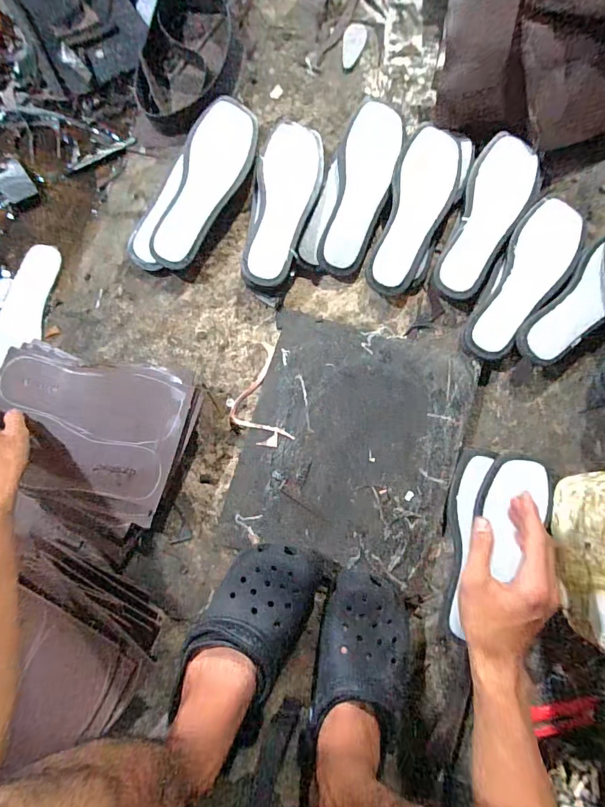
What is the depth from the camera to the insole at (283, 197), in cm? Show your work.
Edge pixels: (300, 124), (258, 292)
True span parallel to the image plane ~ 24.0 cm
Span in pixels = sqrt((300 - 258)**2 + (292 - 124)**2) = 173 px
Focal length ~ 410 px
Distance from the camera = focal length * true span / span in pixels = 410 * 24.0 / 173 = 56.9 cm
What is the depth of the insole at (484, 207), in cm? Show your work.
Edge pixels: (527, 144), (438, 292)
True span parallel to the image plane ~ 23.5 cm
Span in pixels = sqrt((527 - 438)**2 + (292 - 144)**2) = 173 px
Distance from the camera = focal length * true span / span in pixels = 410 * 23.5 / 173 = 55.7 cm
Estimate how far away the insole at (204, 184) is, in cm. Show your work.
Edge pixels: (243, 104), (163, 267)
True span parallel to the image plane ~ 24.6 cm
Span in pixels = sqrt((243 - 163)**2 + (267 - 104)**2) = 182 px
Distance from the camera = focal length * true span / span in pixels = 410 * 24.6 / 182 = 55.4 cm
